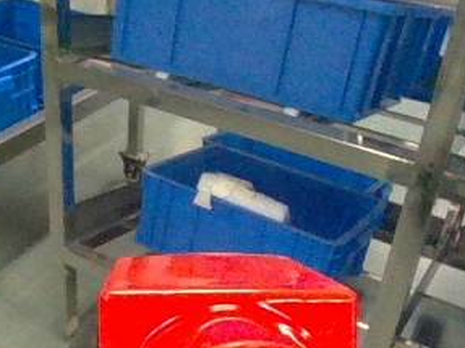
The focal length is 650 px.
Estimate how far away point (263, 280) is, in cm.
7.9
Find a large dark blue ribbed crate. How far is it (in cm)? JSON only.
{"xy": [321, 50], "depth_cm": 93.9}
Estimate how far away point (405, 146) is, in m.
0.883
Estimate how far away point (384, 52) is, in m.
0.921
